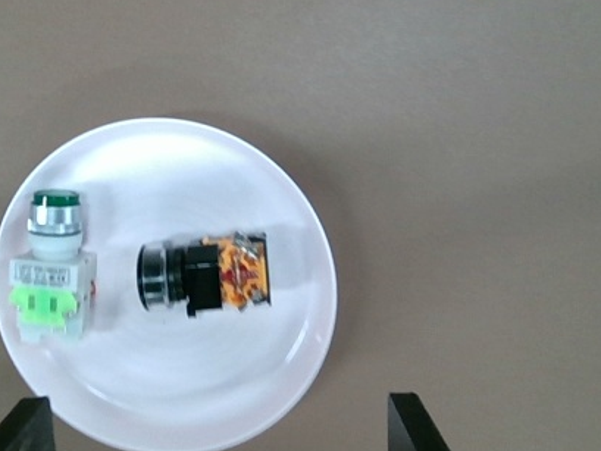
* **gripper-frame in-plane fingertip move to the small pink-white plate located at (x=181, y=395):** left by 31 mm, down by 73 mm
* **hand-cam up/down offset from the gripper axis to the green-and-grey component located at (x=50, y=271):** up by 7 mm
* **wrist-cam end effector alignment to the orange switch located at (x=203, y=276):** left by 15 mm, up by 6 mm
